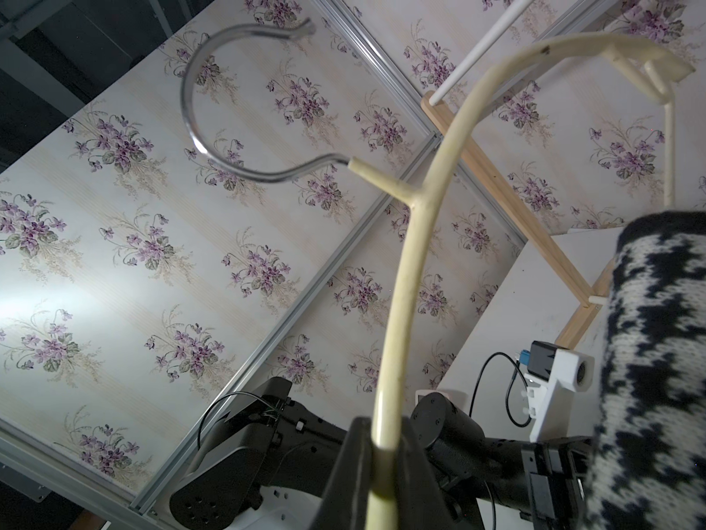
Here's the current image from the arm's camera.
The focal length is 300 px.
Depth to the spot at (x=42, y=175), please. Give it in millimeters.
About 593 mm
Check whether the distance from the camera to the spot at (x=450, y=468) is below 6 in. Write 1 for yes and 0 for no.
0
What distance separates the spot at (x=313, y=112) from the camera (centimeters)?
About 73 cm
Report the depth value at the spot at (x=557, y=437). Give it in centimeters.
About 26 cm
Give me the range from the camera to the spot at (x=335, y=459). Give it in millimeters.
About 299 mm
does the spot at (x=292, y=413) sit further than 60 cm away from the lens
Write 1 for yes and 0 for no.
0
